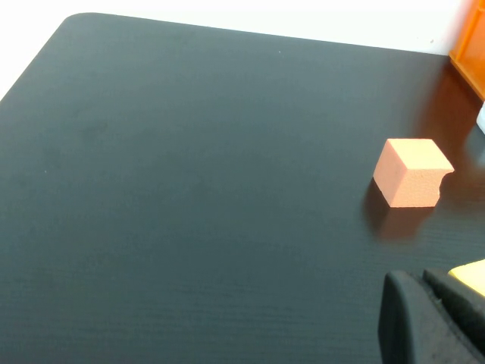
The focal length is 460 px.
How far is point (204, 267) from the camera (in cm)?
28.3
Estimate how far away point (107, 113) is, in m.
0.402
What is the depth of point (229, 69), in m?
0.494
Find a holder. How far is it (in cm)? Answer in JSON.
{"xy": [471, 50], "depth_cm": 53.3}
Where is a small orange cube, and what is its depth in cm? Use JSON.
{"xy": [411, 171], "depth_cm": 32.5}
